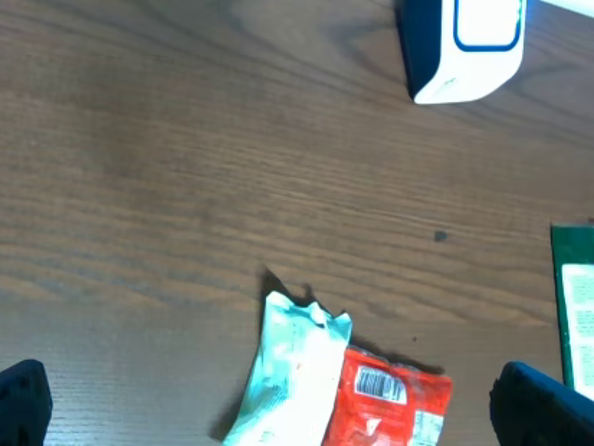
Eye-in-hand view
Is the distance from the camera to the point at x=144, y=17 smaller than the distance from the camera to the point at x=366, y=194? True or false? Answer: true
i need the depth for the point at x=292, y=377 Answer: Somewhere near 34.0 cm.
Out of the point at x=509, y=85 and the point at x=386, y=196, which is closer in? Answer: That would be the point at x=386, y=196.
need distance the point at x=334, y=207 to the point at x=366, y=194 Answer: About 3.4 cm.
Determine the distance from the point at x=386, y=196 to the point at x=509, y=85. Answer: Best guess: 19.8 cm.
